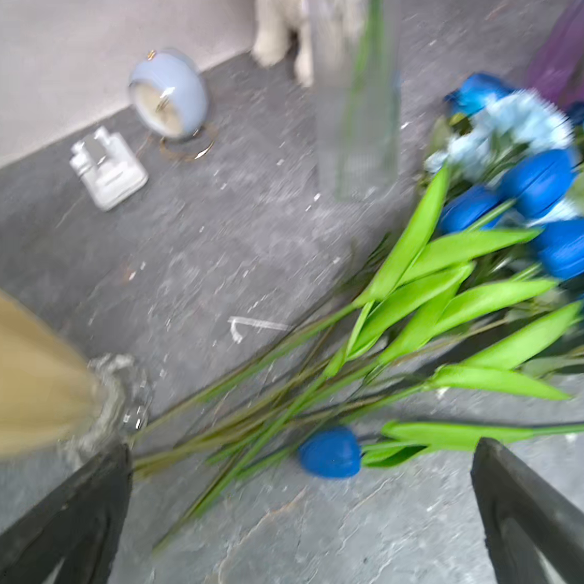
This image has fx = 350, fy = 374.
### How long is the deep blue tulip @ (330, 453) from one end to the other?
[A] 2.1 centimeters
[B] 4.4 centimeters
[B] 4.4 centimeters

